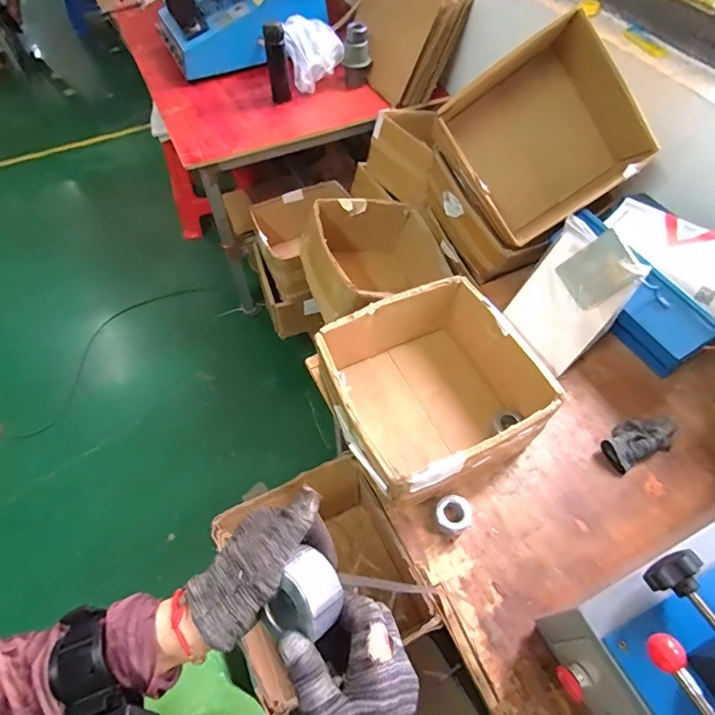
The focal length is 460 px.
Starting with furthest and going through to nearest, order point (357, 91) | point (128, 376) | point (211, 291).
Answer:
point (211, 291), point (128, 376), point (357, 91)

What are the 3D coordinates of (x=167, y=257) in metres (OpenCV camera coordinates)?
(-0.875, -0.461, 2.141)

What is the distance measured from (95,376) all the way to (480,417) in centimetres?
150.6

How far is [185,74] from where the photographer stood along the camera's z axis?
4.885 feet

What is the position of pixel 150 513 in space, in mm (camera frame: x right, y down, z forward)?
(-656, 494, 1475)

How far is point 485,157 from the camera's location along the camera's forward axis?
3.621 ft

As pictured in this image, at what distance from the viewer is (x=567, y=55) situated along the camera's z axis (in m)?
0.91

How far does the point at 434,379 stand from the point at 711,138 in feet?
2.31

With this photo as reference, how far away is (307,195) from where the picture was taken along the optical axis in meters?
1.55

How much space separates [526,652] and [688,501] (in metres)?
0.41

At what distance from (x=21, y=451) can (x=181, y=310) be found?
74.3cm

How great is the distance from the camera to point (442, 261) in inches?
53.99

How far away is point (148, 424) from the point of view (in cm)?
162.4

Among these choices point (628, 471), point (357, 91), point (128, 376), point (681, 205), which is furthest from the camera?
point (128, 376)

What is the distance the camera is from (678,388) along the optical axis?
946 millimetres

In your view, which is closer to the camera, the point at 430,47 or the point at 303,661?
the point at 303,661

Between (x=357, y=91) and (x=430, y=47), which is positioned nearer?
(x=430, y=47)

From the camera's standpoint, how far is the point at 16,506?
1422mm

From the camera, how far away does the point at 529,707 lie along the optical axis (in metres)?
0.67

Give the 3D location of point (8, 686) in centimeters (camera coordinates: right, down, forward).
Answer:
(-22.7, 21.4, 30.2)

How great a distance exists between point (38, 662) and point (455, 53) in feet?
5.28

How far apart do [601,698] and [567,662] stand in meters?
0.05
